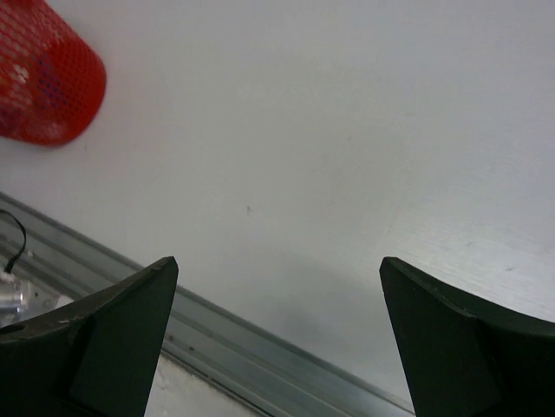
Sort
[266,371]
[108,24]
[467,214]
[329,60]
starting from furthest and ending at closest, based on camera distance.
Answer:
[108,24], [329,60], [266,371], [467,214]

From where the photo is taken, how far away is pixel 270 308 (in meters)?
0.368

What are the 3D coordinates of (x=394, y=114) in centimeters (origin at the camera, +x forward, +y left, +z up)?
(36.6, -12.1, 10.4)

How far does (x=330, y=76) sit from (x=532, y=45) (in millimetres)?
202

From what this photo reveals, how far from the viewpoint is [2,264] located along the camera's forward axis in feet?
1.690

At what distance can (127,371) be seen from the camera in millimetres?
103

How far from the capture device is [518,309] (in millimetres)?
295

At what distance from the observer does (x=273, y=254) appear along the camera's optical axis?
1.243 feet

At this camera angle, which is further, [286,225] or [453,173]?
[286,225]

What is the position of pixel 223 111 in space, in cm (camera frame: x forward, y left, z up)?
(44.1, 7.6, 12.8)

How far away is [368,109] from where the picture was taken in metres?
0.376

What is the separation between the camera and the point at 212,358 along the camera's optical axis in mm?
379

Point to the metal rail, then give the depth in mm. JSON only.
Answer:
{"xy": [261, 356], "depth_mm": 361}

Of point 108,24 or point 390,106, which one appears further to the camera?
point 108,24

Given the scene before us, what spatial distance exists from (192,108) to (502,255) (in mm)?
399

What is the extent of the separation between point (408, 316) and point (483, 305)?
31 millimetres

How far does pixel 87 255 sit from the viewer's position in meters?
0.471

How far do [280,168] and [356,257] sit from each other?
13.4 centimetres
